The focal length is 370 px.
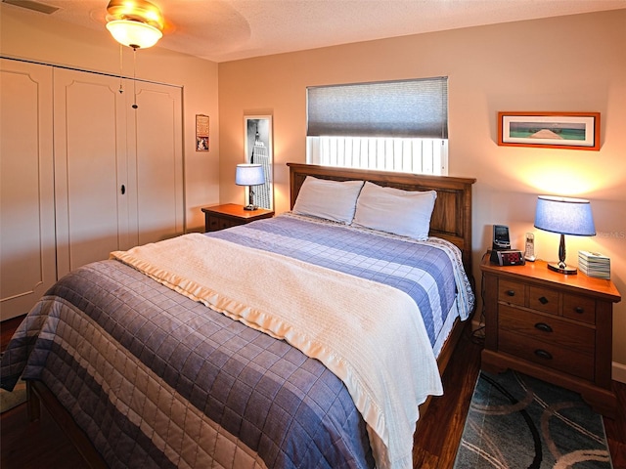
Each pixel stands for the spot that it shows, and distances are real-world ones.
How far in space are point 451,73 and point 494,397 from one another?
7.53 feet

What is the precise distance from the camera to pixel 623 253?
2338 millimetres

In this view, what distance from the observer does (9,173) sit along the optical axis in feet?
9.66

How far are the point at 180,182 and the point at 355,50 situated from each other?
2.36 meters

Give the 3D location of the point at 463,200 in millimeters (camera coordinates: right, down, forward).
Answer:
(1145, -257, 2824)

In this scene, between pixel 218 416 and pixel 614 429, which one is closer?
pixel 218 416

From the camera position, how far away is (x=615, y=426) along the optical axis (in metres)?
2.00

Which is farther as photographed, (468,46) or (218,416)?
(468,46)

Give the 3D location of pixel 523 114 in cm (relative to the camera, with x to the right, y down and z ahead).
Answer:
(146, -83, 256)

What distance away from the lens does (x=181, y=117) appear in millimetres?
4148

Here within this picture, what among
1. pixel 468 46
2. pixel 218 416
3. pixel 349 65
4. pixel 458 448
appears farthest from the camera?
pixel 349 65

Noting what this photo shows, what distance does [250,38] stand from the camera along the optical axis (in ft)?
10.6

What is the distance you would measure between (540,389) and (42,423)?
9.47ft

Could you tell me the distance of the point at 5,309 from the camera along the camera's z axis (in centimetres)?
305

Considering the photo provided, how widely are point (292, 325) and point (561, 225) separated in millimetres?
1781

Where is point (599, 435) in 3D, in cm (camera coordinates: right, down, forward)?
(149, 105, 193)

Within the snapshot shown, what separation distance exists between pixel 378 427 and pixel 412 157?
244 cm

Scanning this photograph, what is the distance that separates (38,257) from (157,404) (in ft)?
8.72

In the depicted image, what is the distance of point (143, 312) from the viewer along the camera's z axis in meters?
1.57

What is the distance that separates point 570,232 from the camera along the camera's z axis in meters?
2.16

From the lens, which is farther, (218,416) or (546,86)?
(546,86)

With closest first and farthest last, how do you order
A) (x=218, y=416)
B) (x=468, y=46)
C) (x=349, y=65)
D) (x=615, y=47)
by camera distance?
(x=218, y=416) → (x=615, y=47) → (x=468, y=46) → (x=349, y=65)

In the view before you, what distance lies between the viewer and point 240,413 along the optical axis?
111 cm
